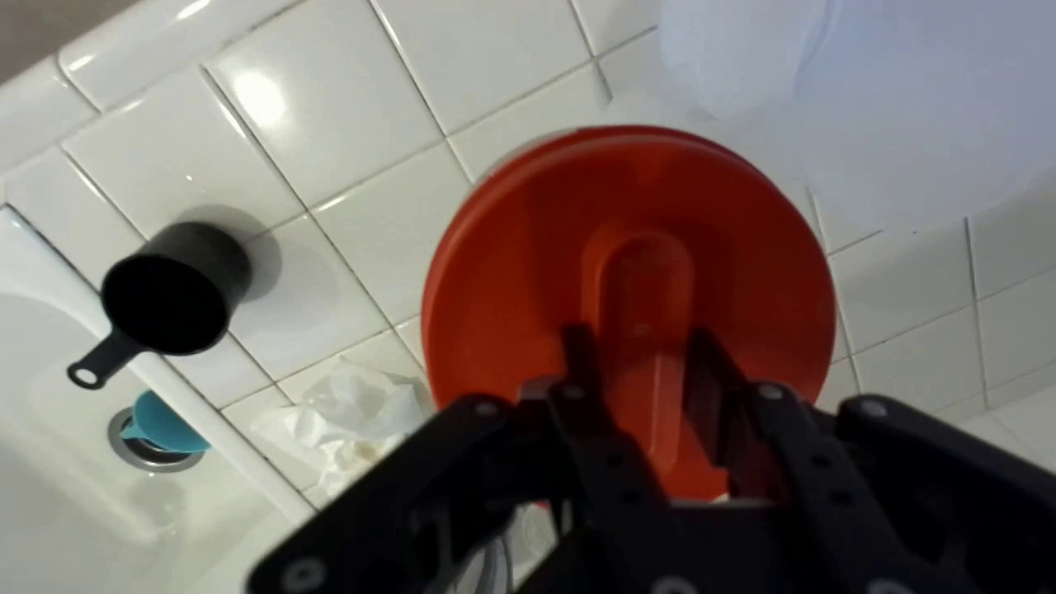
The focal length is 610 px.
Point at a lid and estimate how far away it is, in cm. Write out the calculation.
Location: (528, 272)
Opposite edges: (449, 225), (826, 371)
Apparent span = √((826 - 449)² + (371 - 225)²) = 404 px
Actual span ≈ 11.7 cm
Depth = focal length · actual span / apparent span = 610 · 11.7 / 404 = 17.7 cm
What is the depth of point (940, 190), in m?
0.469
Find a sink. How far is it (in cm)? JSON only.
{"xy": [49, 512], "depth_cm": 74.6}
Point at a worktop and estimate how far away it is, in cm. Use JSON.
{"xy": [371, 209], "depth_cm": 43.3}
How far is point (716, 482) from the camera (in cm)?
17.6
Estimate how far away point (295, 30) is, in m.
0.373
